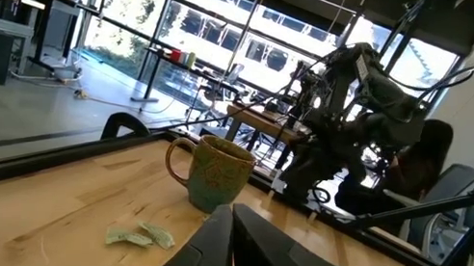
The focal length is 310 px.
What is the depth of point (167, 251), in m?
0.40
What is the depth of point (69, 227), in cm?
36.4
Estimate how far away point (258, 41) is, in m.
4.21
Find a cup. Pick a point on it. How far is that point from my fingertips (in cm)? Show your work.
Where the fingertips would meet: at (235, 219), depth ≈ 11.0 cm
Cup: at (222, 164), depth ≈ 50.1 cm
Ahead = object depth - fingertip depth = 50.1 - 11.0 = 39.1 cm
Right of the fingertips ≈ 1.5 cm
Down from the fingertips ≈ -1.9 cm
Straight-line distance = sqrt(ahead^2 + right^2 + down^2) = sqrt(39.1^2 + 1.5^2 + (-1.9)^2) = 39.2 cm
